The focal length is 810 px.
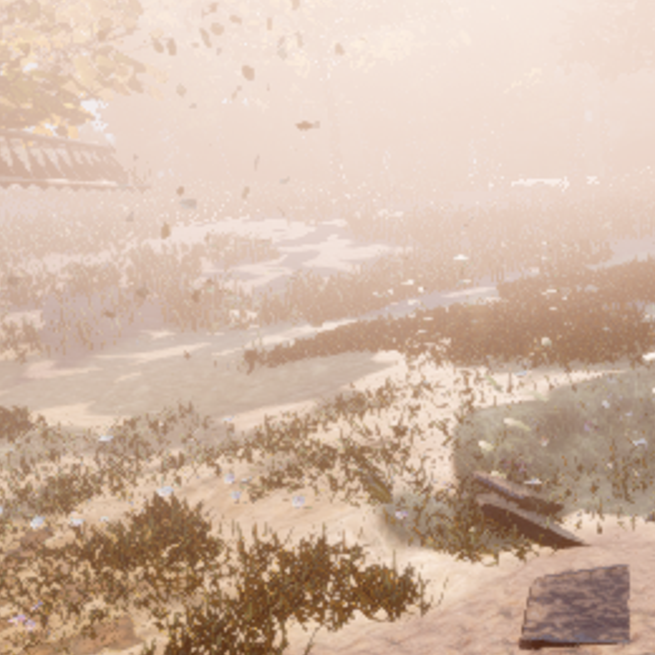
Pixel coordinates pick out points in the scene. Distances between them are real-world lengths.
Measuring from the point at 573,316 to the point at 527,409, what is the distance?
7.71 m

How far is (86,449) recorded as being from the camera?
673 inches

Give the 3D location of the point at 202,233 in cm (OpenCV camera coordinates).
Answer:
(-720, -539, 5509)

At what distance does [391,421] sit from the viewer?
14.0 meters

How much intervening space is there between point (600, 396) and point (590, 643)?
6.33 meters

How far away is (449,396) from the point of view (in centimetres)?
1375

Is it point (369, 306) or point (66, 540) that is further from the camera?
point (369, 306)

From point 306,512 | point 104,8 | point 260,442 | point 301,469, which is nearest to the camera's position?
point 306,512

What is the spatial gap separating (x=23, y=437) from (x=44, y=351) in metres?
13.6

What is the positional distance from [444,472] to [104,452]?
8.08 metres

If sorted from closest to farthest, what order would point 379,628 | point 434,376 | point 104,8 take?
point 379,628
point 434,376
point 104,8

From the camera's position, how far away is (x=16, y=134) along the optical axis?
3545 cm

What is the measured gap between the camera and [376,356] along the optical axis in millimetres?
20890

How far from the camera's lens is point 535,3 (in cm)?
7327

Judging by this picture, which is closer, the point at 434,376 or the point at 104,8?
the point at 434,376

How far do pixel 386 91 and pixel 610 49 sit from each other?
34651 millimetres

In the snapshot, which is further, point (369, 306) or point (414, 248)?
point (414, 248)

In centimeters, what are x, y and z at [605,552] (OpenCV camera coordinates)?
(329, 267, 888)

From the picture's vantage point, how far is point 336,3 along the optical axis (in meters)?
52.2

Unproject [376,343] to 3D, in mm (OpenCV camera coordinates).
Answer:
(1427, 544, 21963)

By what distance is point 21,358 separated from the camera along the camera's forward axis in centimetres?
3150

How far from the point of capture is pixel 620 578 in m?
8.15

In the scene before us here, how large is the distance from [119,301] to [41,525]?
23247 millimetres
